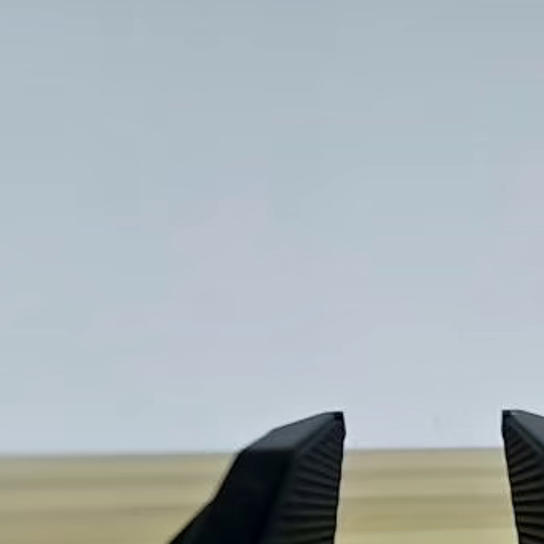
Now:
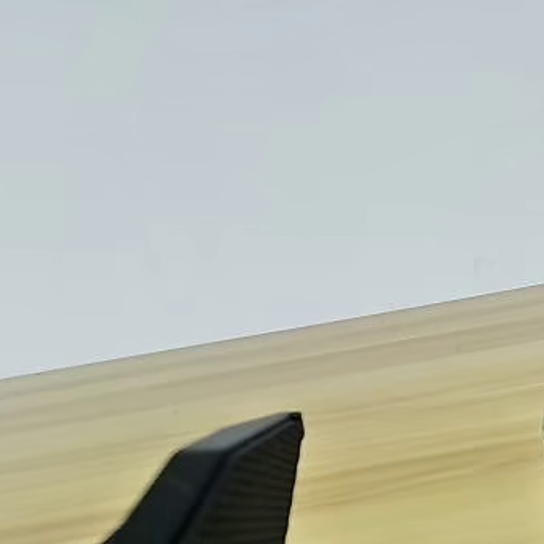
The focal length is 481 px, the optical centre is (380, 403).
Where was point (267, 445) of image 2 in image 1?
on the gripper
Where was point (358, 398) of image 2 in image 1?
out of view
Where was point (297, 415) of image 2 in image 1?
on the gripper
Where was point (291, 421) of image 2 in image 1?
on the gripper
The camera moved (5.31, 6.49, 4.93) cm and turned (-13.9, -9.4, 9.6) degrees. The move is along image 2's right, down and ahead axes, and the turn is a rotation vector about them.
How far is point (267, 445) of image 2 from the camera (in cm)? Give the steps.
Match in image 1: it moves with the camera, so can't triangulate
Depth: about 8.0 cm
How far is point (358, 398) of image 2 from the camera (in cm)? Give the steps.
Match in image 1: out of view, so can't triangulate
Depth: about 36.6 cm
